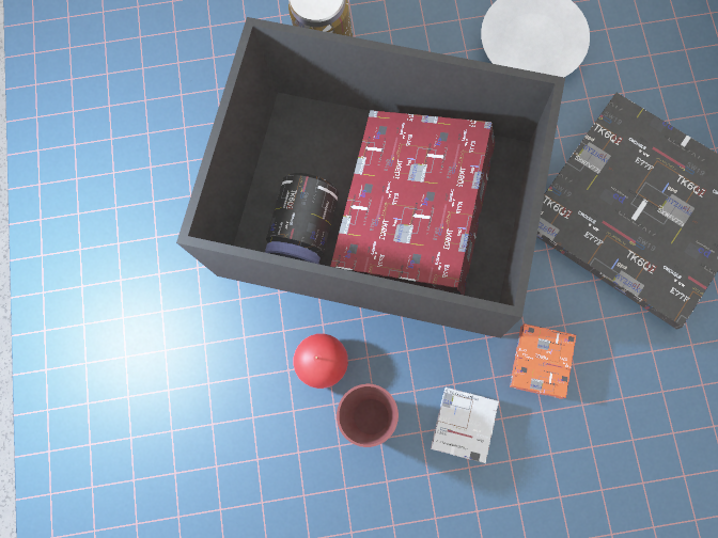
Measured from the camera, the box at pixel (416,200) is 85.4 cm away.
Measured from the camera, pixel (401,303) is 80.8 cm away.
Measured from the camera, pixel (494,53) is 97.0 cm away.
